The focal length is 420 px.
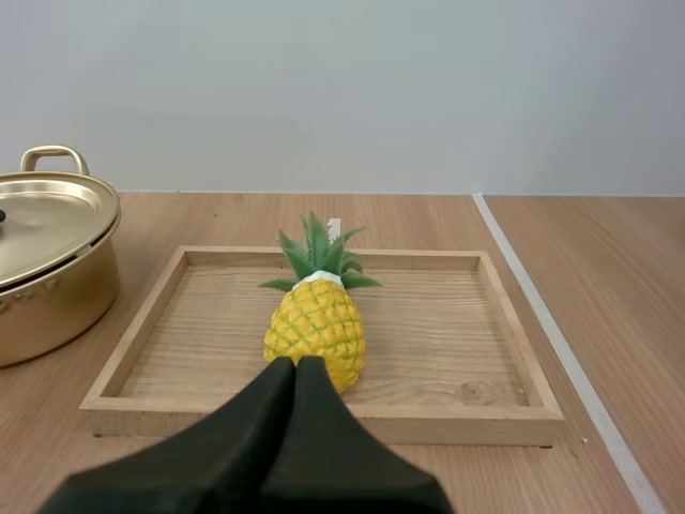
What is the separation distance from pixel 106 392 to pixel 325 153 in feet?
1.05

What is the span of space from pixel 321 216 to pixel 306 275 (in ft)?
0.60

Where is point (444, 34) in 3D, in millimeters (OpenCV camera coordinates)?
(94, -215, 391)

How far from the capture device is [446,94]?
0.42 metres

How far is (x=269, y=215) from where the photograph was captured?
0.45m

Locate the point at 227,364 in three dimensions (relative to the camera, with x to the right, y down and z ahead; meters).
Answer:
(-0.077, 0.067, 0.270)

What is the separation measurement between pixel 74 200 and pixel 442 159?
1.178ft

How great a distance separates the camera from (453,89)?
1.381 ft

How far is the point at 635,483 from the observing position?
21.6 cm

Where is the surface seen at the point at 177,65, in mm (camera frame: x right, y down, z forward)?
(-166, -193, 405)

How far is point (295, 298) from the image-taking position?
0.786 ft

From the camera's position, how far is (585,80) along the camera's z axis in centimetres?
41.6

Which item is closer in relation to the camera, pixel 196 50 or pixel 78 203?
pixel 78 203

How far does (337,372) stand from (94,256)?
0.19 metres

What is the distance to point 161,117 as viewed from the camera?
1.433 feet

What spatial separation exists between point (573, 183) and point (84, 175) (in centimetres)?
50.5

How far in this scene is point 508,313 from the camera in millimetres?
289

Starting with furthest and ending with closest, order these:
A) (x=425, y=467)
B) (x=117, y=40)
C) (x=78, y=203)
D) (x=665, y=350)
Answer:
(x=117, y=40) > (x=78, y=203) > (x=665, y=350) > (x=425, y=467)

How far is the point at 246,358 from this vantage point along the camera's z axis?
0.899 ft

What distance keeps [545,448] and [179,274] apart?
28.6cm

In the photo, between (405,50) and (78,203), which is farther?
(405,50)

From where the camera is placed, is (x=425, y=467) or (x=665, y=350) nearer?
(x=425, y=467)

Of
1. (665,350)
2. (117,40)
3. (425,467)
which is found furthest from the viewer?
(117,40)
